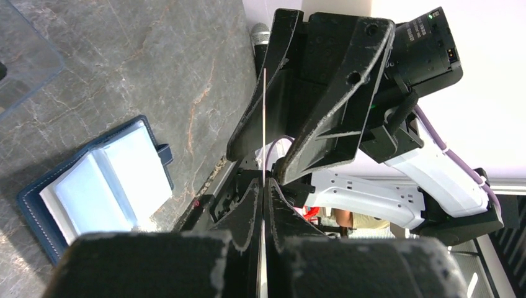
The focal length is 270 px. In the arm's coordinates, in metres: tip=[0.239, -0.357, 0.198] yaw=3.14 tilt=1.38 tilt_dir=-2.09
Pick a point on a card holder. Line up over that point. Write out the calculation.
Card holder: pixel (35, 212)
Going straight down, the gripper lands at: (69, 185)
Gap right in the image ≈ -0.019 m
Gap up in the image ≈ -0.019 m
Image right, in the arm's axes = (cos(yaw), sin(yaw)) = (cos(3.14), sin(3.14)) = (-1.000, 0.002)
Image up, in the arm's axes = (-sin(yaw), cos(yaw)) = (-0.002, -1.000)
Move = gap right * image right + gap up * image up = -0.019 * (-1.000, 0.002) + (-0.019) * (-0.002, -1.000) = (0.019, 0.019) m
Goal = tip + move = (0.239, -0.357) + (0.019, 0.019) = (0.258, -0.338) m
Length of the move = sqrt(0.019^2 + 0.019^2) = 0.027 m
Lined up to begin with (within 0.02 m)? 0.027 >= 0.02, so no
